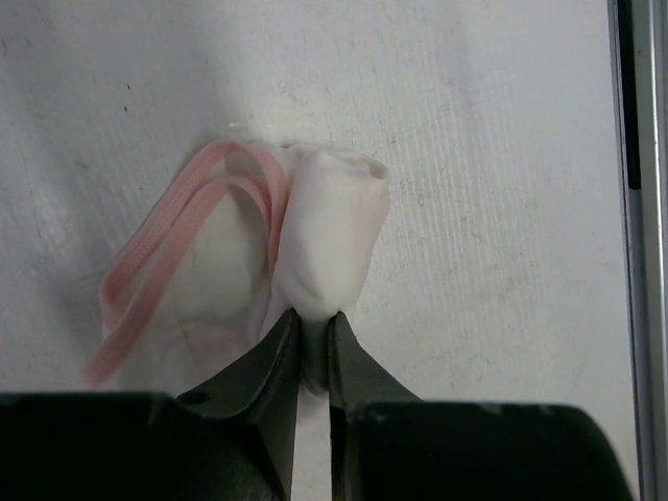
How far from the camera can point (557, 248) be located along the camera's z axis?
0.23 meters

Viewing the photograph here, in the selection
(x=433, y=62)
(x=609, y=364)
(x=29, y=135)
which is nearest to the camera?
(x=29, y=135)

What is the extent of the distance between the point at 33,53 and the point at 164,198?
2.10 inches

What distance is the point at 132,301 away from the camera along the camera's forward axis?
131mm

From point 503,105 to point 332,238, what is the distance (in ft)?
0.40

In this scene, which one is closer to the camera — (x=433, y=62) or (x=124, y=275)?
(x=124, y=275)

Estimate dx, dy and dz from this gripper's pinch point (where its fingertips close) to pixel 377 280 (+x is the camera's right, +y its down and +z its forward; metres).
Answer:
(0.025, -0.006, 0.030)

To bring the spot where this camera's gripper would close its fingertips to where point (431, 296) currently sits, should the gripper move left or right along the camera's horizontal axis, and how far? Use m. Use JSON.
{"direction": "right", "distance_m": 0.052}

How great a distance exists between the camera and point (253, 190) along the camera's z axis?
13.7 cm

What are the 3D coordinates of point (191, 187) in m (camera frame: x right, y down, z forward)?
(-0.046, -0.022, 0.135)

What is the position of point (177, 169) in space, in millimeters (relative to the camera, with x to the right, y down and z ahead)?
(-52, -29, 139)

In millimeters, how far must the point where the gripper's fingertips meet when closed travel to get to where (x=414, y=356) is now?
71

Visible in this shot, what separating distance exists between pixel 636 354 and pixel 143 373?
309 mm

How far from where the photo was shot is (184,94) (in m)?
0.14

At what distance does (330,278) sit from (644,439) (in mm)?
311

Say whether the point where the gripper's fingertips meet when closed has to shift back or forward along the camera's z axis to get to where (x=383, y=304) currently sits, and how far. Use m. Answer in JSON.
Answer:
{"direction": "forward", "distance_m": 0.034}

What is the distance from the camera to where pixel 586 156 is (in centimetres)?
22.5

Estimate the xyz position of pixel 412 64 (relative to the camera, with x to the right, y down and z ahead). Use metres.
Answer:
(0.034, -0.080, 0.171)

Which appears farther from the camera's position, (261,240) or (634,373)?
(634,373)

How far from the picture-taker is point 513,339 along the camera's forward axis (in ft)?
0.73

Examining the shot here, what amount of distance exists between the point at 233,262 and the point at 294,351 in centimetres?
6.2

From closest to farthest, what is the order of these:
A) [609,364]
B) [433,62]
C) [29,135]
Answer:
[29,135]
[433,62]
[609,364]

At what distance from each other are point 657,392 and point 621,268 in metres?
0.12

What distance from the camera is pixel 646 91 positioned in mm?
240

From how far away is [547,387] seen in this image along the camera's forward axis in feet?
0.80

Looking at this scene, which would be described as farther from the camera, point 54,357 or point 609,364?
point 609,364

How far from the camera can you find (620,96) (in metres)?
0.23
